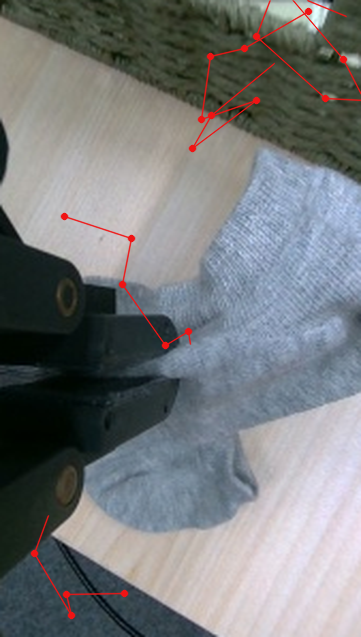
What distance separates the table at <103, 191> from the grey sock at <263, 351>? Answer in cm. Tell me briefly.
Looks like 12 cm.

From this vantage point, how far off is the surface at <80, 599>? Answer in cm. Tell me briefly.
Roughly 90 cm from the viewpoint.

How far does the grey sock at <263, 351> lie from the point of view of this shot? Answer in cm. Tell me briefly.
Roughly 12 cm from the viewpoint.

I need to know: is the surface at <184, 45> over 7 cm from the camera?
yes

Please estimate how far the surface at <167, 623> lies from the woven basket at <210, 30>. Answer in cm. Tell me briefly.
Roughly 99 cm in a straight line.

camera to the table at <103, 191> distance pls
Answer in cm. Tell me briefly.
It's 20 cm away.

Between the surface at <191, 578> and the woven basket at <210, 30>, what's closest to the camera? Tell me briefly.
The woven basket at <210, 30> is nearer the lens.

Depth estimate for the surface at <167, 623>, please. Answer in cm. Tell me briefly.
Roughly 87 cm from the viewpoint.

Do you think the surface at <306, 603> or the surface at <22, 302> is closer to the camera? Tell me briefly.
It's the surface at <22, 302>.

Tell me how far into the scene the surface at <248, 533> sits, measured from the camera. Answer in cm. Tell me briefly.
Roughly 19 cm.

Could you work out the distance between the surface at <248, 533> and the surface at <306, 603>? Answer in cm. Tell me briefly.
Straight line: 4 cm.

